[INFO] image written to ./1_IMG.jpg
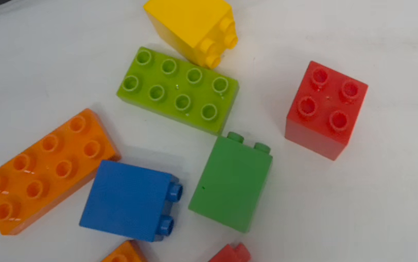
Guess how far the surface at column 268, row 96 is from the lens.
~21 centimeters
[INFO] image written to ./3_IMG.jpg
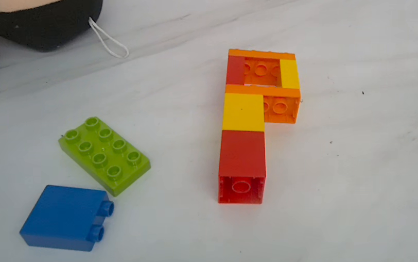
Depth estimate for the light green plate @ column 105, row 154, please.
~27 centimeters
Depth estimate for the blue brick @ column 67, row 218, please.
~24 centimeters
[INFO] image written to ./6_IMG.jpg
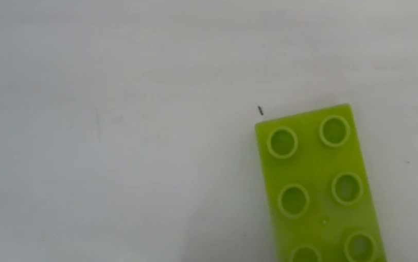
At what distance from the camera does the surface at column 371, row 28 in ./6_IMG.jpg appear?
~11 centimeters
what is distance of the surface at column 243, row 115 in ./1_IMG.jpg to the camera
~20 centimeters
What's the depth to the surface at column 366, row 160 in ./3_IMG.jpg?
~28 centimeters
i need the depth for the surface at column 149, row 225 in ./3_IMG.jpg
~25 centimeters
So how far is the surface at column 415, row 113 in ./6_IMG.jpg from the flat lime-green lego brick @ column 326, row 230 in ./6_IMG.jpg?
~5 centimeters
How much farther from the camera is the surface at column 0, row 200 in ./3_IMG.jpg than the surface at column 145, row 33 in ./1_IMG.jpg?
4 centimeters
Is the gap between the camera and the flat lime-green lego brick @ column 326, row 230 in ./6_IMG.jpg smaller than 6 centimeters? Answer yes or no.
no
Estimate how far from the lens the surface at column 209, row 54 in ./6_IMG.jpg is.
~12 centimeters
